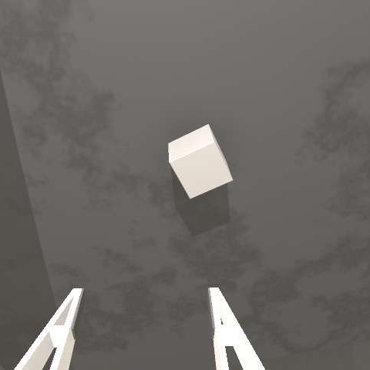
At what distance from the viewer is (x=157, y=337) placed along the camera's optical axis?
0.502m

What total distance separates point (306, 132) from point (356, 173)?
0.260 ft

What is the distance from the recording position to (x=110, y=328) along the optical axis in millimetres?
487

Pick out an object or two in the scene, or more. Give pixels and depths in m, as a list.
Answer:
- cube [199,162]: 0.312 m

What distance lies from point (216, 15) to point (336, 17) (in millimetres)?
104

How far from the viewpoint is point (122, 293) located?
45.4 cm

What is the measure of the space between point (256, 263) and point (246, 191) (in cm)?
11.0

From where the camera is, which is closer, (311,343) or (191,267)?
(191,267)

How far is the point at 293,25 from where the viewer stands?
0.302 meters

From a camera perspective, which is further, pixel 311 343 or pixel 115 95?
pixel 311 343

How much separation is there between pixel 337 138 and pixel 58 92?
0.924 feet

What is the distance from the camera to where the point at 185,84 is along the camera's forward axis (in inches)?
12.66

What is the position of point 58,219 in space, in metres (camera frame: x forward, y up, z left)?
(0.389, -0.040, 0.146)

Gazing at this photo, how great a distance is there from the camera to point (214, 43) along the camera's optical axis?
0.305 meters

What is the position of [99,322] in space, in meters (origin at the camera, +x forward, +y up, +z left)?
(0.480, -0.195, 0.122)

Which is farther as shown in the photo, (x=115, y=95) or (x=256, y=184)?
(x=256, y=184)

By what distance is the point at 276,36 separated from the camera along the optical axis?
1.001 feet

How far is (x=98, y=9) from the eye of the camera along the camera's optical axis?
0.938 ft
